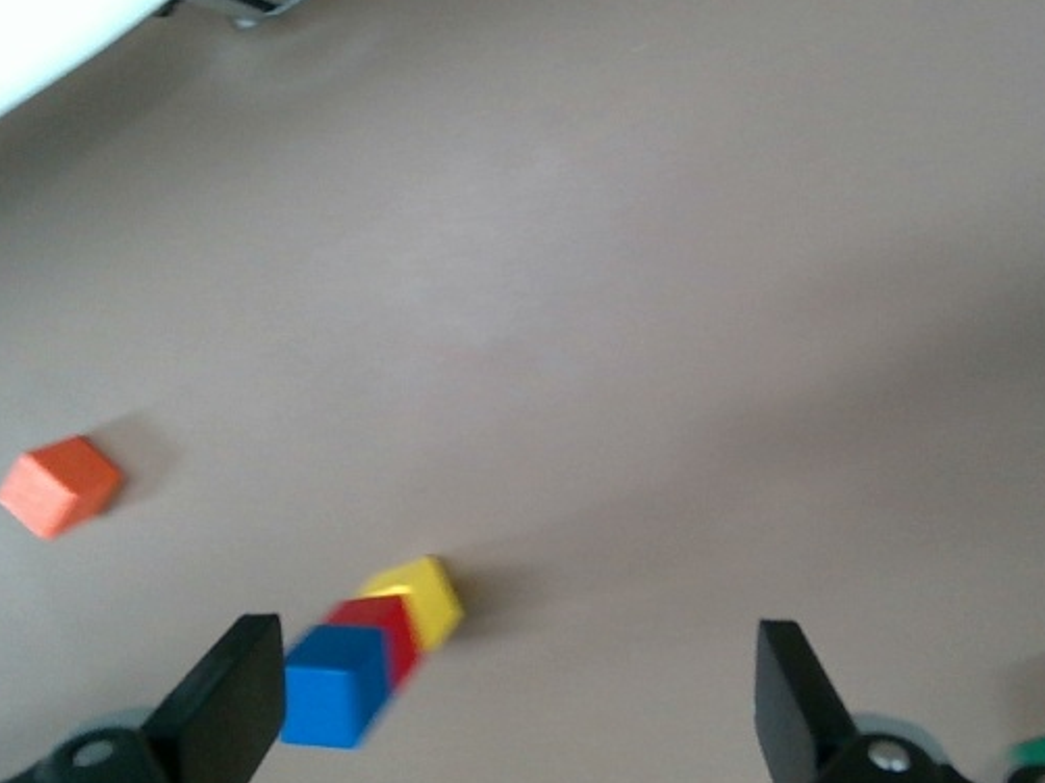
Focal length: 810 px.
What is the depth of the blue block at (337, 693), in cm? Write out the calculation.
True size ≈ 6.8 cm
Endpoints: (334, 745), (341, 627)
Apparent size = √((341 - 334)² + (745 - 627)²) = 118 px
Distance from the camera = focal length × true size / apparent size = 810 × 6.8 / 118 = 46.7 cm
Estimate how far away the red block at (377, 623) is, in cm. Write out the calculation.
True size ≈ 5.8 cm
Endpoints: (353, 600), (416, 660)
Apparent size = √((416 - 353)² + (660 - 600)²) = 87 px
Distance from the camera = focal length × true size / apparent size = 810 × 5.8 / 87 = 54.0 cm
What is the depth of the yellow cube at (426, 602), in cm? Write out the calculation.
True size ≈ 6.2 cm
Endpoints: (390, 570), (454, 626)
Apparent size = √((454 - 390)² + (626 - 570)²) = 85 px
Distance from the camera = focal length × true size / apparent size = 810 × 6.2 / 85 = 59.1 cm
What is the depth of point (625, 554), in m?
0.548
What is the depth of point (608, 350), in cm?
52.6
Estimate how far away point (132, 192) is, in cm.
58.0
